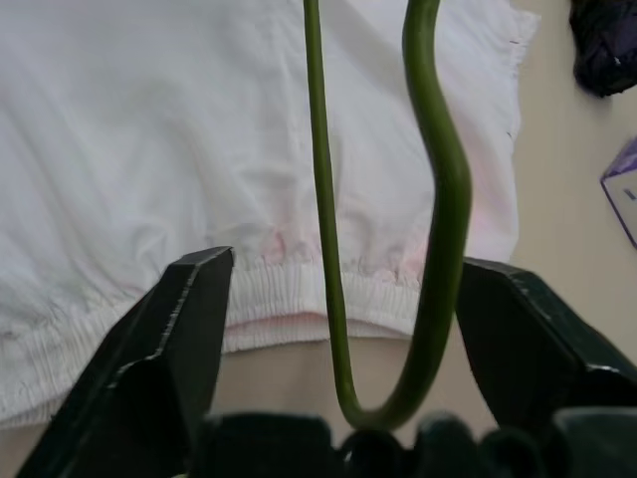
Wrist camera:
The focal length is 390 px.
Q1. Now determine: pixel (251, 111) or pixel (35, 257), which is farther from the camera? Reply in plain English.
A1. It would be pixel (251, 111).

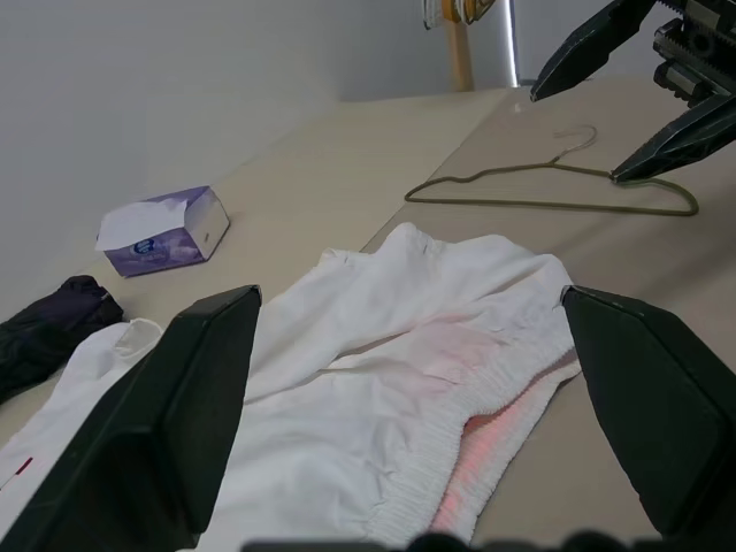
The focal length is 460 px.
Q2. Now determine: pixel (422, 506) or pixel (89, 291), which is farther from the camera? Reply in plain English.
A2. It would be pixel (89, 291).

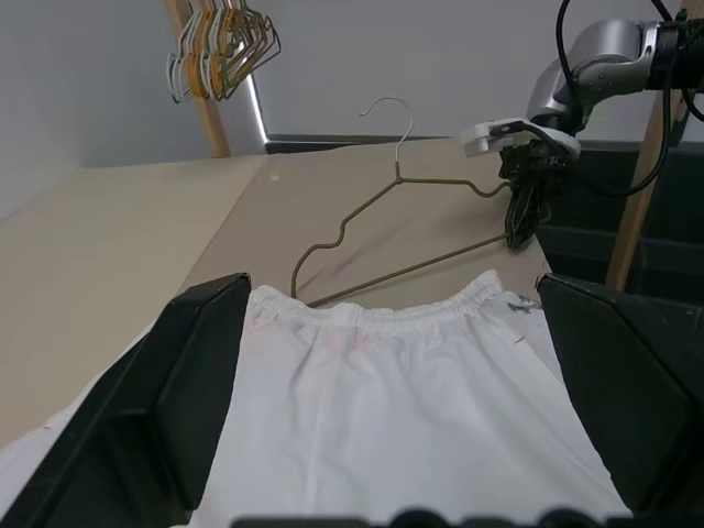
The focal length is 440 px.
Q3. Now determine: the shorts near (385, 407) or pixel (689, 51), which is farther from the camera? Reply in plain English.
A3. It would be pixel (689, 51).

